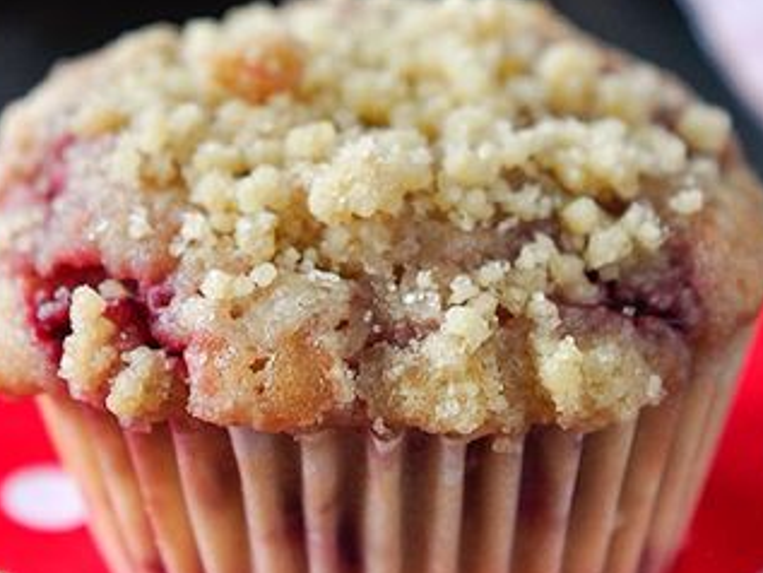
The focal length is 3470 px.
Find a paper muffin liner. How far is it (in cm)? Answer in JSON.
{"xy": [395, 535], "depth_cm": 31.9}
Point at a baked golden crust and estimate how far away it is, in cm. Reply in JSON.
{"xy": [359, 220], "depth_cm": 31.6}
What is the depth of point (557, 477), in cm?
32.0
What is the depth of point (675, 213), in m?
0.326
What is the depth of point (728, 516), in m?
0.349
